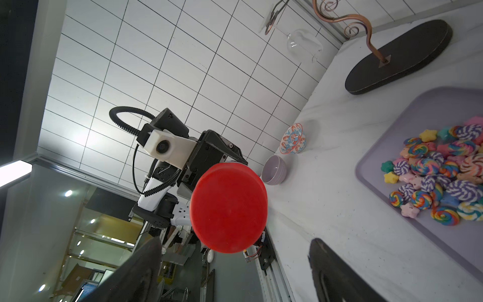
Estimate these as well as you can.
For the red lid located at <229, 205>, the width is 6 cm.
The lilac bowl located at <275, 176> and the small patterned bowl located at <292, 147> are 13 cm apart.
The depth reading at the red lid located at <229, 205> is 13 cm.
